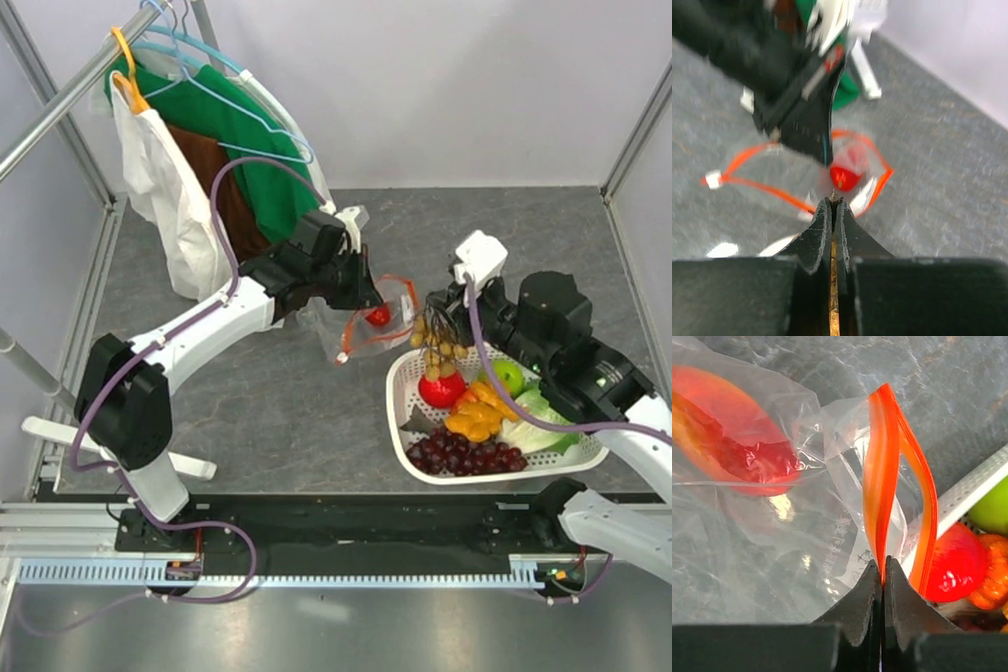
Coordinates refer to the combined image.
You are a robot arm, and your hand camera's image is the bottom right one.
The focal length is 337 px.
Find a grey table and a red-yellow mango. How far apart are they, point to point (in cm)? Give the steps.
Grey table: at (969, 369), depth ≈ 38.3 cm
Red-yellow mango: at (716, 426), depth ≈ 24.4 cm
Difference in the image plane ≈ 24.3 cm
Depth difference = 38.3 - 24.4 = 13.9 cm
Distance = sqrt(difference in the image plane^2 + depth difference^2) = sqrt(24.3^2 + 13.9^2) = 28.0 cm
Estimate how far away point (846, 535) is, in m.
0.321
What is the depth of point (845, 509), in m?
0.318
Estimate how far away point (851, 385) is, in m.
0.310
